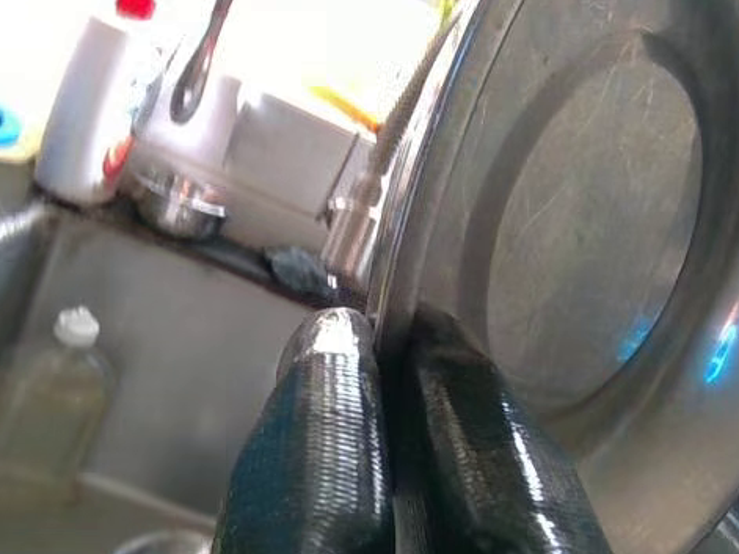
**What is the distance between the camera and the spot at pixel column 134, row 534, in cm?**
48.6cm.

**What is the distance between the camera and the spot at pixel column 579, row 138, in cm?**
13.9cm.

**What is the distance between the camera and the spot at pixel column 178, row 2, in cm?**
48.2cm.

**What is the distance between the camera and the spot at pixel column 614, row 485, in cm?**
18.5cm.

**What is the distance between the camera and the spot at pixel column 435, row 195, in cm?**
7.5cm.

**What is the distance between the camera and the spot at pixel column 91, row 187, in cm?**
45.3cm.

